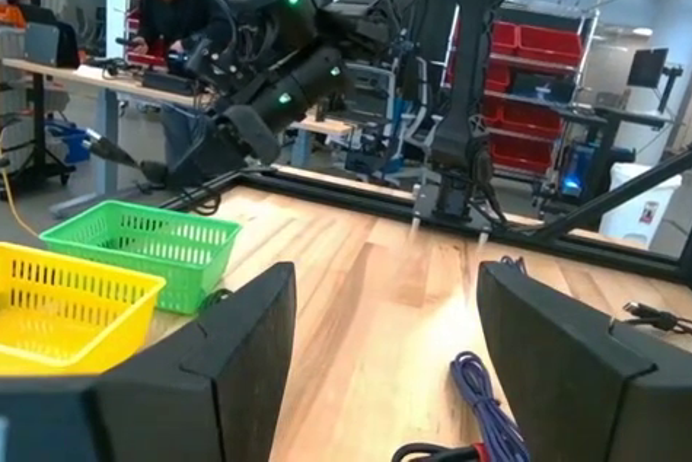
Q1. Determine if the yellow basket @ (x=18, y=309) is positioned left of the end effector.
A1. yes

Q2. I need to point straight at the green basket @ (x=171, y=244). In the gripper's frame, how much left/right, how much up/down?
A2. It's 20.1 centimetres to the left and 15.7 centimetres down in the gripper's frame.

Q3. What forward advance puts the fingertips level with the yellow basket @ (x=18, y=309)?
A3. Around 23.2 centimetres forward.

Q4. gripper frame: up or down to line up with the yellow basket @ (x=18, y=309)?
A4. You'd move down.

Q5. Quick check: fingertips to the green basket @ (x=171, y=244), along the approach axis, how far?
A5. Around 36.3 centimetres forward.

